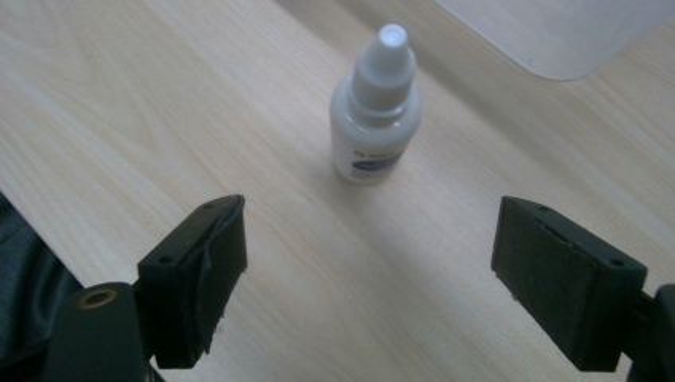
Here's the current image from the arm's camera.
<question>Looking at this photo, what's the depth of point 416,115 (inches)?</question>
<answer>About 4.5 inches from the camera.</answer>
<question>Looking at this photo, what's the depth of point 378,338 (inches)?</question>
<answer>About 5.8 inches from the camera.</answer>
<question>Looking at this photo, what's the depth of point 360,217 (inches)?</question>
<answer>About 6.2 inches from the camera.</answer>
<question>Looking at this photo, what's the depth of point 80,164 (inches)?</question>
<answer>About 6.4 inches from the camera.</answer>
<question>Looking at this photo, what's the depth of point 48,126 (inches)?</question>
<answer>About 6.6 inches from the camera.</answer>
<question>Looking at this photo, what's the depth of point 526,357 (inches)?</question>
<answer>About 5.7 inches from the camera.</answer>
